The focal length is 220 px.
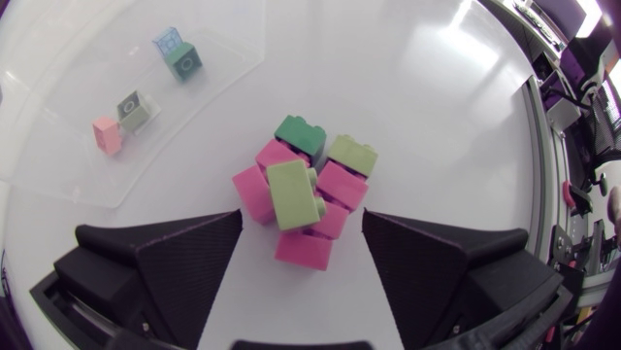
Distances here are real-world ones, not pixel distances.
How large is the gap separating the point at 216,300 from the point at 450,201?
211 mm

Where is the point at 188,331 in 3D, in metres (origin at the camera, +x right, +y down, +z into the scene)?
(-0.039, 0.060, 0.052)

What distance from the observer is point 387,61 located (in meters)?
0.22

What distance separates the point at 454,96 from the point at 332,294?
0.24 m

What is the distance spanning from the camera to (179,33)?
0.25 meters

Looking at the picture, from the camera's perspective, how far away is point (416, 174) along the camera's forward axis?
171 millimetres

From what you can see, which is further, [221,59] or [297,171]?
[221,59]

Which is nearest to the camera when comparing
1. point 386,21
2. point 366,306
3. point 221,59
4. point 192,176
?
point 366,306

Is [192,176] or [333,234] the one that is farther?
[192,176]

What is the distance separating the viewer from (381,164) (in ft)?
0.57

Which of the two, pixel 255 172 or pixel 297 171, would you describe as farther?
pixel 255 172

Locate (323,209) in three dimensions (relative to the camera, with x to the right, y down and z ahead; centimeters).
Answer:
(1.1, 2.5, 10.7)

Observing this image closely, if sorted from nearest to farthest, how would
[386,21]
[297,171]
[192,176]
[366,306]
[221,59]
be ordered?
[297,171] < [366,306] < [192,176] < [221,59] < [386,21]

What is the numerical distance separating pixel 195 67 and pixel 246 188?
160mm

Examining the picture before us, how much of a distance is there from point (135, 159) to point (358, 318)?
0.24 metres

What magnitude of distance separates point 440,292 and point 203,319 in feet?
0.27

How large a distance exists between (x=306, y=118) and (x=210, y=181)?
9.8cm

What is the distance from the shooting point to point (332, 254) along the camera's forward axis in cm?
14.8

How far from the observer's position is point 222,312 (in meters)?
0.13

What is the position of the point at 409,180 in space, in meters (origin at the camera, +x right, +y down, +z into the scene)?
(0.092, 0.018, 0.169)

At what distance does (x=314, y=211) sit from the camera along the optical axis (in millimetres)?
99

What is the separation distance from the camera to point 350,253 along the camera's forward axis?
5.84 inches

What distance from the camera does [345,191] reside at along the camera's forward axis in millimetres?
135
